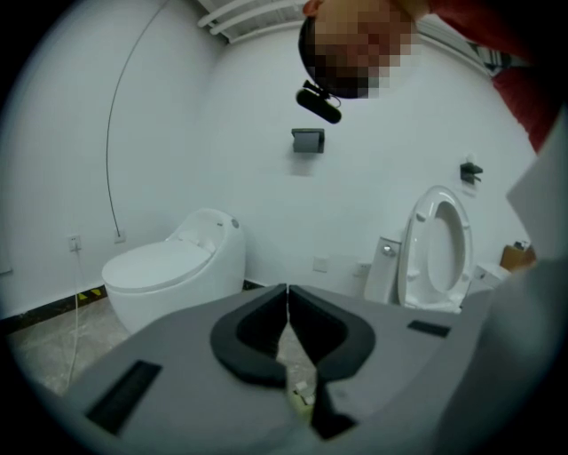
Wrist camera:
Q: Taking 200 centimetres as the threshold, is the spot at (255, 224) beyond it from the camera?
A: No.
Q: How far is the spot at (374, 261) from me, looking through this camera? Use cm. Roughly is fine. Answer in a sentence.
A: The depth of the spot at (374, 261) is 52 centimetres.
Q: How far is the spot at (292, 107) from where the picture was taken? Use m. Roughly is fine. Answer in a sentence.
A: The camera is separated from the spot at (292, 107) by 0.69 metres.
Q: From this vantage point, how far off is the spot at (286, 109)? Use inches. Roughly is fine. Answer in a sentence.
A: The range from the camera to the spot at (286, 109) is 28 inches.
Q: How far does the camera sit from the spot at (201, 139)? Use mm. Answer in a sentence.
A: The z-distance from the camera to the spot at (201, 139) is 881 millimetres.
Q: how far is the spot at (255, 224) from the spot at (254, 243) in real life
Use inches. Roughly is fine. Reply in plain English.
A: Straight-line distance, the spot at (254, 243) to the spot at (255, 224): 5 inches.
